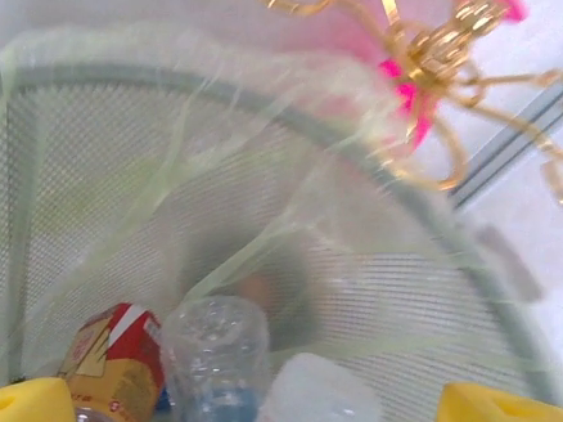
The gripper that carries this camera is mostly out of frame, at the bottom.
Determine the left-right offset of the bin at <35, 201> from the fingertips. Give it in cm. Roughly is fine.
10 cm left

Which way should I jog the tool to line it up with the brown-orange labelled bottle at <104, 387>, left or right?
Left

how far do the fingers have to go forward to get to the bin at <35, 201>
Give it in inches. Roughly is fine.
5 in

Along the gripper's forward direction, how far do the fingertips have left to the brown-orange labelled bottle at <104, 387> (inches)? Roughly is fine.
5 in

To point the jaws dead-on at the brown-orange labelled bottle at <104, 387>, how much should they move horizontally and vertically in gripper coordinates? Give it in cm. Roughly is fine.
8 cm left; 12 cm down

